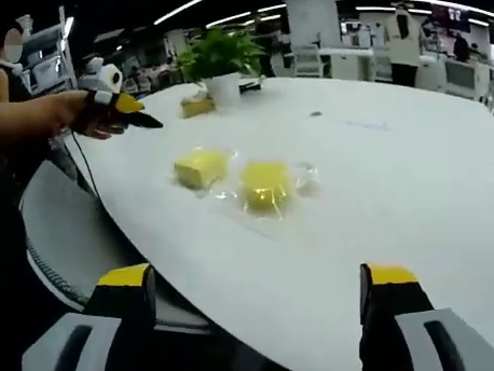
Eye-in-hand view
Which of the potted green plant and the yellow silicone block seen at <201, 168> is at the front, depth-wise? The yellow silicone block is the nearer one.
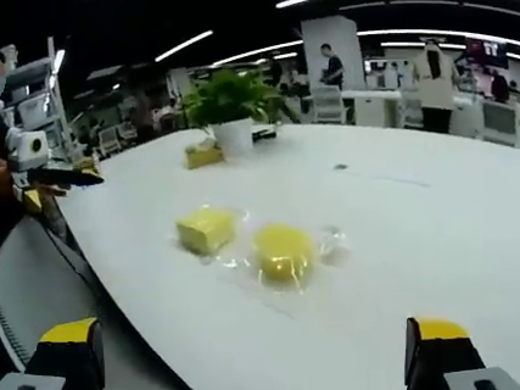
Which of the yellow silicone block seen at <206, 229> and the potted plant is at the front, depth-wise? The yellow silicone block is the nearer one.
